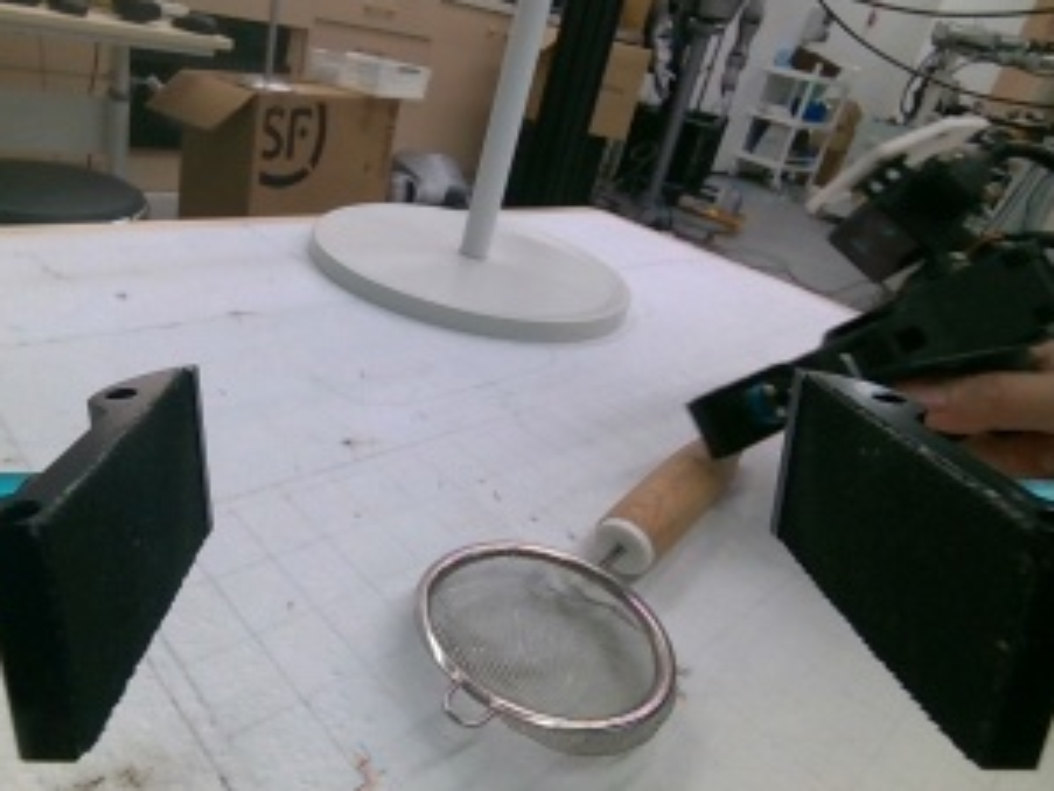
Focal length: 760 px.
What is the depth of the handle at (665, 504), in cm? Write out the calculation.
Real span: about 2.3 cm
Edge pixels: (640, 479), (687, 526)
Apparent span = sqrt((687 - 640)^2 + (526 - 479)^2) = 66 px
Depth = focal length * real span / apparent span = 760 * 2.3 / 66 = 26.5 cm
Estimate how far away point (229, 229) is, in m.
0.49
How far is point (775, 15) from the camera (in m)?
4.46
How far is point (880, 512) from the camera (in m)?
0.08
